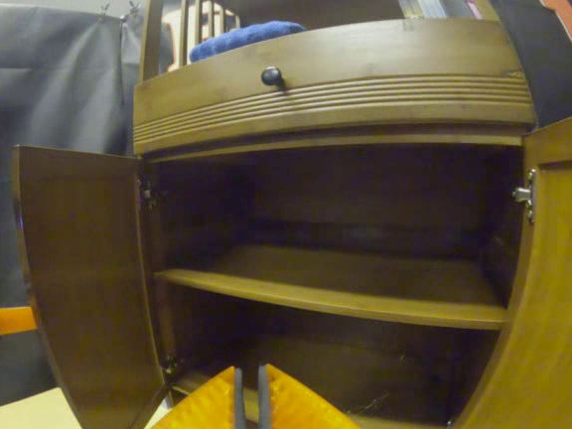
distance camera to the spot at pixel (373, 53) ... 11.2 in
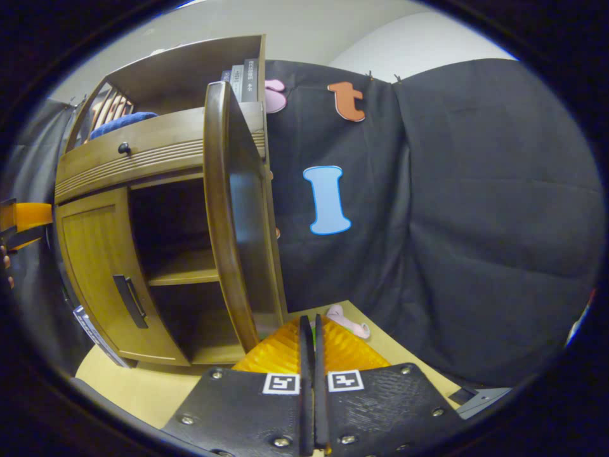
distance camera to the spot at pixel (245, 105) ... 11.7 in
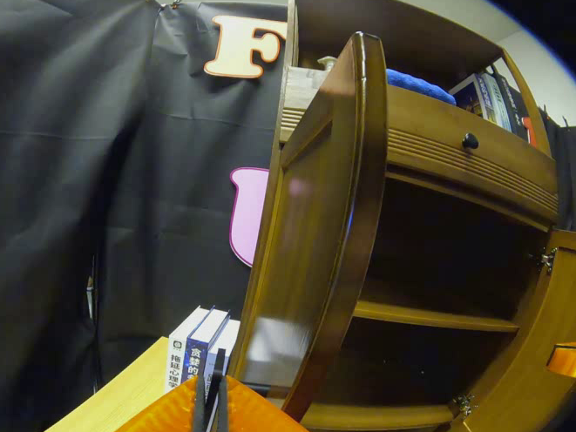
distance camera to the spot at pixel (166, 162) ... 23.7 in
